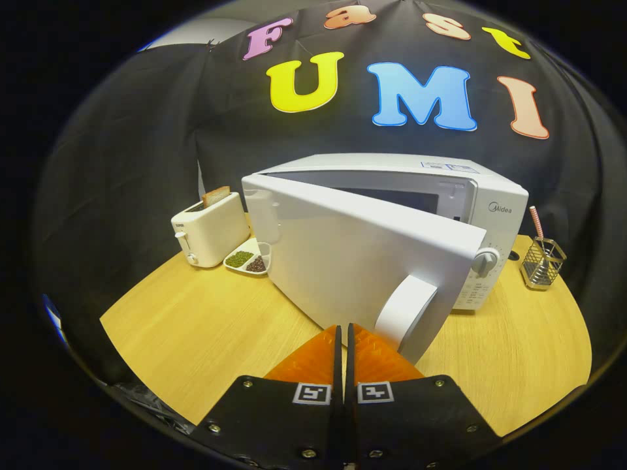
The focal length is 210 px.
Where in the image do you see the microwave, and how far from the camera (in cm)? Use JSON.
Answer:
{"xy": [445, 196], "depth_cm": 23.3}

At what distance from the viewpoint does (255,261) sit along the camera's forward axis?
0.53 m

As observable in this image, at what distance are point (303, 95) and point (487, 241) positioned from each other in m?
0.79

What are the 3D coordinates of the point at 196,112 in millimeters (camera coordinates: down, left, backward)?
(-711, 631, -789)

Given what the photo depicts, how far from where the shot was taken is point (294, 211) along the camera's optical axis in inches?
8.49

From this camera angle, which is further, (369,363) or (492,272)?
(492,272)

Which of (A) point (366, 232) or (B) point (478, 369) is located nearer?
(A) point (366, 232)

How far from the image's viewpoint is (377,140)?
62.1 cm

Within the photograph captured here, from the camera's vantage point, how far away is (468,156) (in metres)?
0.50

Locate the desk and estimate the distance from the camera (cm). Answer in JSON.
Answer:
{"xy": [196, 327], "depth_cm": 34.6}

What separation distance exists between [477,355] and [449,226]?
0.883 ft

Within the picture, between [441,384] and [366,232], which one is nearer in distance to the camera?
[441,384]

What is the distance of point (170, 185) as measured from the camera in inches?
32.61

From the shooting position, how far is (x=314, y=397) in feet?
0.20

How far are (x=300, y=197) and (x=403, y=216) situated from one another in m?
0.10

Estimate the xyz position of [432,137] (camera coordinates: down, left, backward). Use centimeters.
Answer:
(-36.3, -35.7, -53.3)

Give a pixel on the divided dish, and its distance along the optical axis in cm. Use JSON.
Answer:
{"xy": [249, 258], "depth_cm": 54.5}

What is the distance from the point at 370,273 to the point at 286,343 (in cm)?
23.1

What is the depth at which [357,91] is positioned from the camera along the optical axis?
1.824 feet

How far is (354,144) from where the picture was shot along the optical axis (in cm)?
66.1
